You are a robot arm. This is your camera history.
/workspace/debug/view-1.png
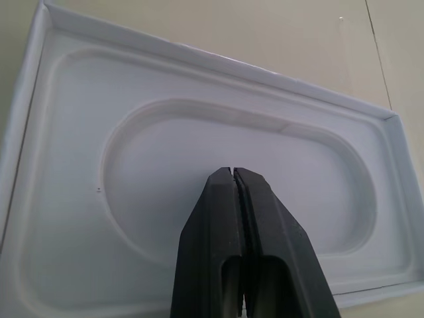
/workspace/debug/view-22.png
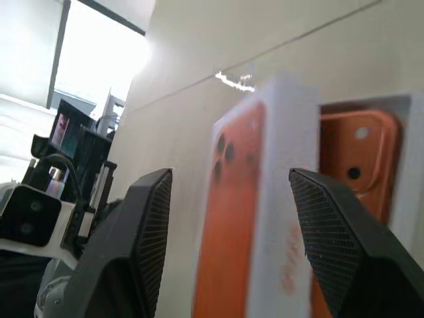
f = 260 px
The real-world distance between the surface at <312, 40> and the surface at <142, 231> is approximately 208 mm.
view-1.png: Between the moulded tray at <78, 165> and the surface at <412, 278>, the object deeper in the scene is the surface at <412, 278>.
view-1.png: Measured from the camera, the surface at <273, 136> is 124 mm away.
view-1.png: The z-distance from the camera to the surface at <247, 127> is 118 mm.
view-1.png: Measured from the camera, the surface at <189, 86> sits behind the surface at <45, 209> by 32 mm.
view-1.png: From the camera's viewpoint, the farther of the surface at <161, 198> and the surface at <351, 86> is the surface at <351, 86>.
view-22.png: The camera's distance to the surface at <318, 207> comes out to 79 mm.
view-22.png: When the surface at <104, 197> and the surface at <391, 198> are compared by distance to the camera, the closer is the surface at <391, 198>.
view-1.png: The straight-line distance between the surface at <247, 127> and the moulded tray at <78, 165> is 70 mm.
